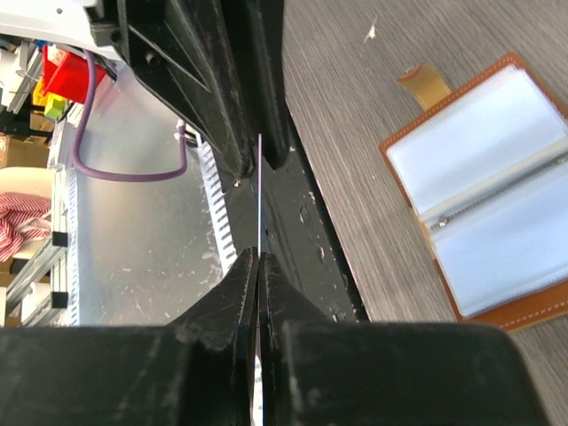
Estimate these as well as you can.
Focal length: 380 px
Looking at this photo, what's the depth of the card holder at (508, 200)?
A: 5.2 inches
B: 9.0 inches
B
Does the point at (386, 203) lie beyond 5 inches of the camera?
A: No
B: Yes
B
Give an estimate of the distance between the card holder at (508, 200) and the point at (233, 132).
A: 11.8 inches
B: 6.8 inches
B
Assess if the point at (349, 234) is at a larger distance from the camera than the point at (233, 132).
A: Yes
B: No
A
